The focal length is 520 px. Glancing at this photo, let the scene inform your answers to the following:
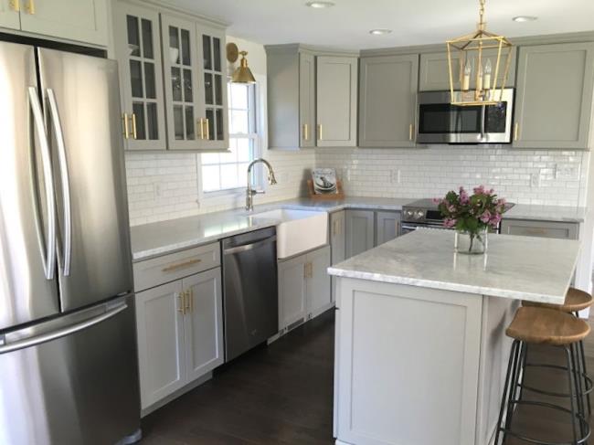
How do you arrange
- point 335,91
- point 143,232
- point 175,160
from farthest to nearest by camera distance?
1. point 335,91
2. point 175,160
3. point 143,232

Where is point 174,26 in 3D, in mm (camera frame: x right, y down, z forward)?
(-784, -1253, 3316)

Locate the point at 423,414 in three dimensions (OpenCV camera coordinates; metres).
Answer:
(0.56, 0.85, 2.31)

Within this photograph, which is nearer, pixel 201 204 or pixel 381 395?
pixel 381 395

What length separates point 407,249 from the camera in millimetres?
2791

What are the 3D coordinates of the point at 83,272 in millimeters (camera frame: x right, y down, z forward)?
(-947, 223, 2309)

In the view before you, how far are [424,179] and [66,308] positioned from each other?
374 cm

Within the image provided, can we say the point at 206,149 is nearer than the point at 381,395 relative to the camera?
No

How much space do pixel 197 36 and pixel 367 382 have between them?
98.1 inches

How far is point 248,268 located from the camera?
11.4ft

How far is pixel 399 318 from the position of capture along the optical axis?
7.57ft

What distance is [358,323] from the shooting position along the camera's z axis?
7.89ft

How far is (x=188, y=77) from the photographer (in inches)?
136

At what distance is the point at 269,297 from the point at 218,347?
58 cm

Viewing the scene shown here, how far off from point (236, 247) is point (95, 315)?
1129 millimetres

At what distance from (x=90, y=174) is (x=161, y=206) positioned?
1397 mm

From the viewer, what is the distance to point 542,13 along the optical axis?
136 inches

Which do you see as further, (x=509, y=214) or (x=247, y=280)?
(x=509, y=214)

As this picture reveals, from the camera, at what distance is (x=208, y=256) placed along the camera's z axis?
3.14 metres

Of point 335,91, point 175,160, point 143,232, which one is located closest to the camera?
point 143,232

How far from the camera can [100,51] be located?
2.62 meters

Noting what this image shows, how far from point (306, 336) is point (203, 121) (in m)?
1.83

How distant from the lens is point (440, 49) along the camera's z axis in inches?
179
